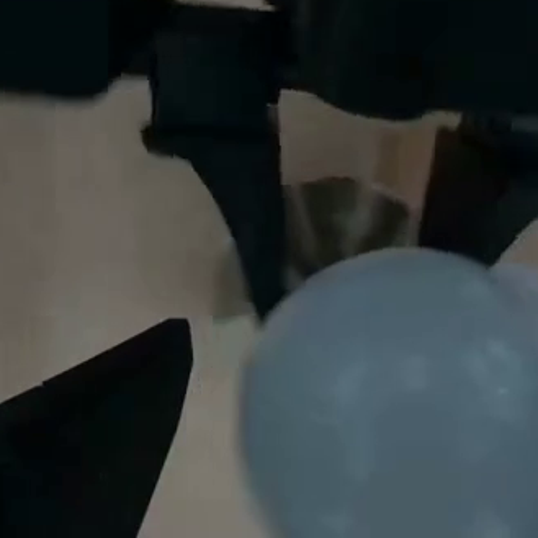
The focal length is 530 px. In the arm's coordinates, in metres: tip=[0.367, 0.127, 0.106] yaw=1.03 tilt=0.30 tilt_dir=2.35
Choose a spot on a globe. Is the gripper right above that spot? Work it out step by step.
Globe: at (416, 391)
Going straight down, the gripper lands at: (374, 336)
Offset right in the image ≈ 0.002 m
Offset up in the image ≈ -0.001 m
Image right, in the arm's axes = (cos(yaw), sin(yaw)) = (cos(1.03), sin(1.03)) = (0.515, 0.857)
Image up, in the arm's axes = (-sin(yaw), cos(yaw)) = (-0.857, 0.515)
Move = offset right × image right + offset up × image up = 0.002 × (0.515, 0.857) + (-0.001) × (-0.857, 0.515) = (0.002, 0.001) m
New position = tip + move = (0.367, 0.127) + (0.002, 0.001) = (0.369, 0.128) m
Length of the move = √(0.002² + 0.001²) = 0.002 m
Lined up (within 0.02 m)? 0.002 < 0.02, so yes
